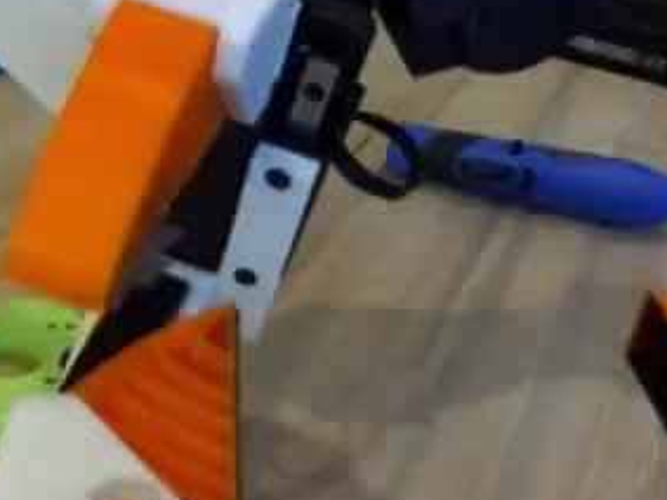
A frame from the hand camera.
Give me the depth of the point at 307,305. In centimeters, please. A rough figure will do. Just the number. 49
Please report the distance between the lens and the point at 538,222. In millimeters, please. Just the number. 627
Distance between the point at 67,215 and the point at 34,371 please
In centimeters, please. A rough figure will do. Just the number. 26
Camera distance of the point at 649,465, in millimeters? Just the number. 433
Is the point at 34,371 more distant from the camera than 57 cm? no
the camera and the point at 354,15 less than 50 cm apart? yes
